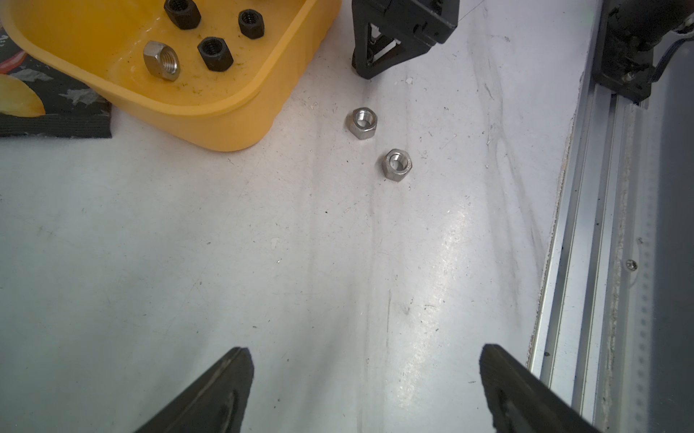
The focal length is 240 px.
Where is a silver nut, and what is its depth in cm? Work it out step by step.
Pixel: (163, 61)
Edges: (157, 76), (166, 45)
Apparent span = sqrt((166 - 157)^2 + (76 - 45)^2) = 32 px
Physical span ≈ 2.4 cm
Depth = focal length * physical span / apparent span = 240 * 2.4 / 32 = 18.0 cm
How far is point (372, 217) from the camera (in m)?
0.208
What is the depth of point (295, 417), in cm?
16.5
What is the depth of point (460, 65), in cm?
26.8
